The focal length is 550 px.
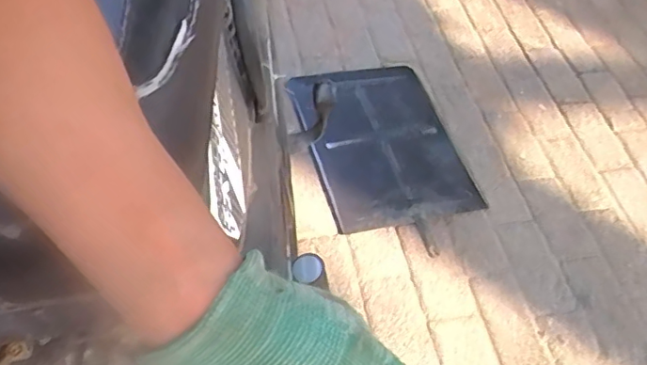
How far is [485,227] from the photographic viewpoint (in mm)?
1079

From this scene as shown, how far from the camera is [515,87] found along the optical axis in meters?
1.308

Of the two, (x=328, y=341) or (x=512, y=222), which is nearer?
(x=328, y=341)

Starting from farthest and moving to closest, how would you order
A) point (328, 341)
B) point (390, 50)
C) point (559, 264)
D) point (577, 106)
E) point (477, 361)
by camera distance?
point (390, 50) > point (577, 106) > point (559, 264) > point (477, 361) > point (328, 341)

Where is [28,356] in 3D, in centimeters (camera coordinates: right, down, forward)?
(-29.0, 17.1, 53.8)

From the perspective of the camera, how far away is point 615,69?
52.12 inches

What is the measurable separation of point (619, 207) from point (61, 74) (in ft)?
3.612

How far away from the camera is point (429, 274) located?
1002 millimetres

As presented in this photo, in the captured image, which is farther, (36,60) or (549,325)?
(549,325)

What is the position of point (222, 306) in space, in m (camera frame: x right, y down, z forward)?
(-0.041, 0.050, 0.221)

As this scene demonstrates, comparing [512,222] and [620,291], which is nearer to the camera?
[620,291]

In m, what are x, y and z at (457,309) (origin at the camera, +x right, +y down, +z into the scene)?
(0.237, 0.224, 0.967)

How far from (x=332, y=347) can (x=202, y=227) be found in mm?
76

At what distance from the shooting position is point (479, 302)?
0.973 metres

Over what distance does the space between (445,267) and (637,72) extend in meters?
0.715

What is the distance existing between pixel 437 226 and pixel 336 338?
0.868 m

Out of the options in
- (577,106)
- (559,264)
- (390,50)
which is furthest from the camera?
(390,50)

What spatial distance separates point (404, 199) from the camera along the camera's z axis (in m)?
1.099

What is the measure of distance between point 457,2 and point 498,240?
0.749 metres

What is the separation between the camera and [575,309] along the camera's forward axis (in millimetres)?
970

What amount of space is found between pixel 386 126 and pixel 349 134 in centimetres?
9.1

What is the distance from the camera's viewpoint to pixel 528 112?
125.6 centimetres

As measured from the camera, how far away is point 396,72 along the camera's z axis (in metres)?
1.331
